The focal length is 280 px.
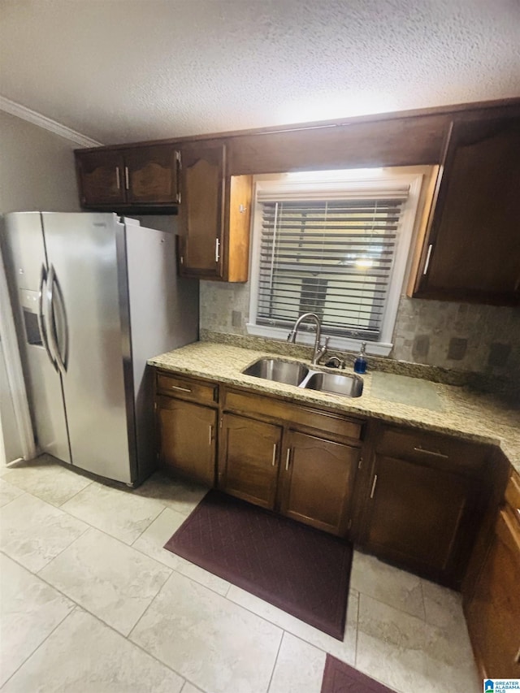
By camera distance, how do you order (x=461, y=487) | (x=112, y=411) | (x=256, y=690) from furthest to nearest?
(x=112, y=411) → (x=461, y=487) → (x=256, y=690)

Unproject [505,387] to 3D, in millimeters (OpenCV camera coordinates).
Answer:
(1464, 247, 1695)

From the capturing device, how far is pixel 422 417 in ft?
4.43

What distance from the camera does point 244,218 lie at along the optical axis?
1995 millimetres

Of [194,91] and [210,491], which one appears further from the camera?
[210,491]

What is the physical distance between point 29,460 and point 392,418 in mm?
2607

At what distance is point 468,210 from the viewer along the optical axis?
138 centimetres

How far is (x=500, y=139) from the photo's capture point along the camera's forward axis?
1276mm

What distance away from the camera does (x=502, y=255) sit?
1.38 metres

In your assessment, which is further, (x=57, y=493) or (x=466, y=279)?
(x=57, y=493)

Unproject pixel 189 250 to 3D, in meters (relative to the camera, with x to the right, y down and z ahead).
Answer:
(-0.48, -0.66, 1.96)

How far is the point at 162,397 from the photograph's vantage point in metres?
1.95

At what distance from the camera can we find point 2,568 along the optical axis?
1.44 meters

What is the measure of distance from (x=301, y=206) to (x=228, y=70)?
90 cm

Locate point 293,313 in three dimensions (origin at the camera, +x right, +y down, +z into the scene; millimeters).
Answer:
(259, -256, 2184)

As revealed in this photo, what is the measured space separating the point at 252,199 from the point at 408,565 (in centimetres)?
246

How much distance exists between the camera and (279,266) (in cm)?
215

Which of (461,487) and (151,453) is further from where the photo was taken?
(151,453)

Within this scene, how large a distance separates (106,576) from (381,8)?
2.57m

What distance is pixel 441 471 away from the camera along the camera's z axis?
133cm

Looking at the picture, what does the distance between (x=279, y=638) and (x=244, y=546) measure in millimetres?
447

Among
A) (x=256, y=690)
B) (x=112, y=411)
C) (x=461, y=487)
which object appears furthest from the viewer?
(x=112, y=411)

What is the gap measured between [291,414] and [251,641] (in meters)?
0.98
